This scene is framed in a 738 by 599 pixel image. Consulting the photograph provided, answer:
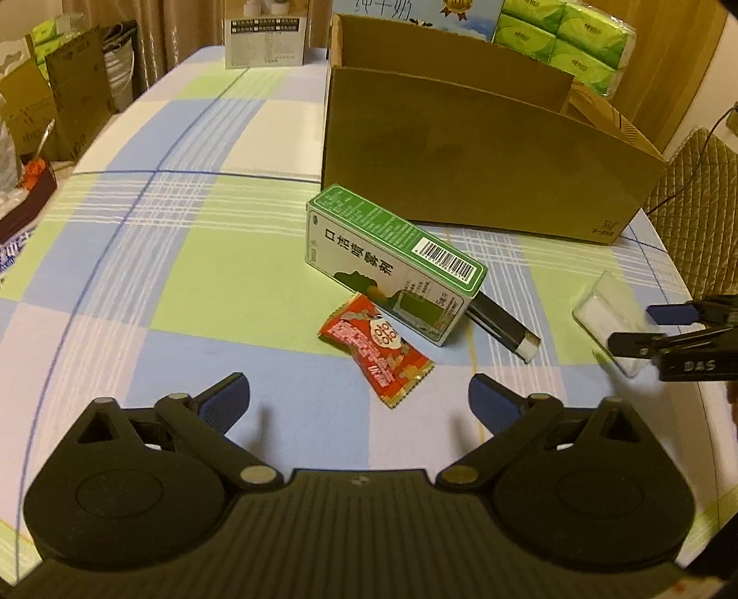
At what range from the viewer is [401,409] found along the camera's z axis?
7.66 inches

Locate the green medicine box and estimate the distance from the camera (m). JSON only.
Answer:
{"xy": [392, 263], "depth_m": 0.198}

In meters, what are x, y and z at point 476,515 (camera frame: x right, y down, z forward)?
(0.020, 0.039, 0.049)

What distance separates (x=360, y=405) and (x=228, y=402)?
0.10m

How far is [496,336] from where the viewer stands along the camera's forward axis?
231 mm

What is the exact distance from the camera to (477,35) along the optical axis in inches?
16.60

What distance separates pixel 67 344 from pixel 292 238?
0.19 metres

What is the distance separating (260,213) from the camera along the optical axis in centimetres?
27.3

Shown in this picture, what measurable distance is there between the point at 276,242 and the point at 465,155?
156 millimetres

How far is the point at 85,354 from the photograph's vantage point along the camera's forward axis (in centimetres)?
17.6

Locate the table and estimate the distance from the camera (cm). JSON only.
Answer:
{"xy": [194, 258], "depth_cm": 23.7}

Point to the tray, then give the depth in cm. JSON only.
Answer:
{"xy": [609, 318], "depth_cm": 26.2}

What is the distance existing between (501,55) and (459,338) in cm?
35.9

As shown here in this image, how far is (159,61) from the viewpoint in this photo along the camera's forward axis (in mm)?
1065

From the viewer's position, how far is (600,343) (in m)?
0.24

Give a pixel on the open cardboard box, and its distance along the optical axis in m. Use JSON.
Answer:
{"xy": [461, 148], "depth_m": 0.224}

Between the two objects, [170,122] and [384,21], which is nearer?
[384,21]

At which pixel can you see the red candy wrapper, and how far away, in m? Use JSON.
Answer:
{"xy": [376, 348], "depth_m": 0.200}

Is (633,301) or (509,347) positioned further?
(633,301)

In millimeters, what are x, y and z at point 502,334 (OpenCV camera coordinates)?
(100, 29, 227)

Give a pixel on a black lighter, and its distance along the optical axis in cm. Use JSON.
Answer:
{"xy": [501, 325], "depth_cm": 23.0}

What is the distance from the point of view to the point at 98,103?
813 mm
